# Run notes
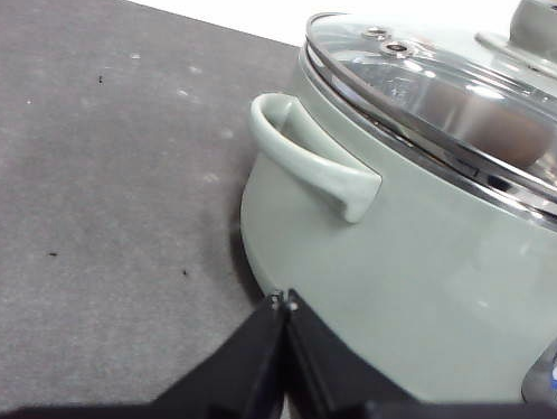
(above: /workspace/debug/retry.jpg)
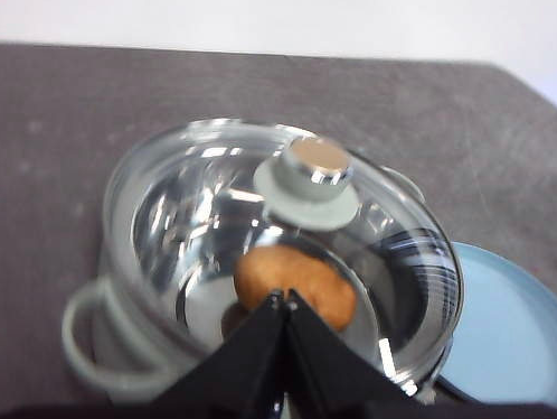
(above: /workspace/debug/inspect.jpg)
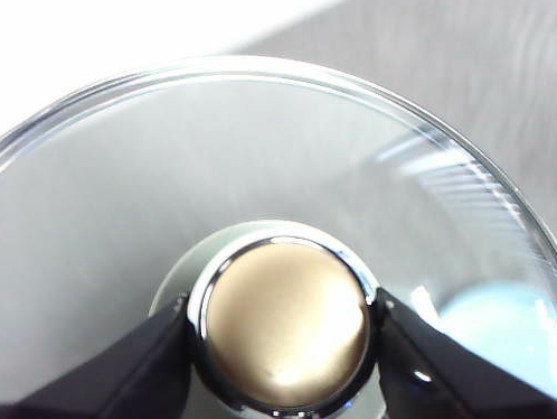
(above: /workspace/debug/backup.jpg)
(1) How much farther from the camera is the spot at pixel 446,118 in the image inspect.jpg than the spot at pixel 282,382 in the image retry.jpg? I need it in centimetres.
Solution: 76.3
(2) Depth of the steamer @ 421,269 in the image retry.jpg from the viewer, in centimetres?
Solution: 20.4
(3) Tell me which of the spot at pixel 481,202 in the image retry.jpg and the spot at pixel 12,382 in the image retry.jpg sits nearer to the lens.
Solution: spot at pixel 481,202 in the image retry.jpg
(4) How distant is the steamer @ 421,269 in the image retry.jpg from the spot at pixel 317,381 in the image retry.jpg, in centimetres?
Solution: 13.0
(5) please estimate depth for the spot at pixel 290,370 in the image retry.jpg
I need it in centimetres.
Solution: 10.8
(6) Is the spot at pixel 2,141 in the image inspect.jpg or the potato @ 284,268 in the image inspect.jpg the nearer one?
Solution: potato @ 284,268 in the image inspect.jpg
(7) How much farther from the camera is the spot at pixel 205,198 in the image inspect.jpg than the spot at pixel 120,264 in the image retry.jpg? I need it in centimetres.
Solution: 12.0
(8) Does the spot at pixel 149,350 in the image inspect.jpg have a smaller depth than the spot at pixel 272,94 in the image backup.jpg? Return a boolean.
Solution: true
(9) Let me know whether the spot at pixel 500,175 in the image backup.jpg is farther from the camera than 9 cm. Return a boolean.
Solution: true
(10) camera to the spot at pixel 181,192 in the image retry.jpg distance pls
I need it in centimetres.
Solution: 36.7
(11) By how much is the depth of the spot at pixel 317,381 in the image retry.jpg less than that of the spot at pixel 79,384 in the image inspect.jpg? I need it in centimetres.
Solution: 28.7
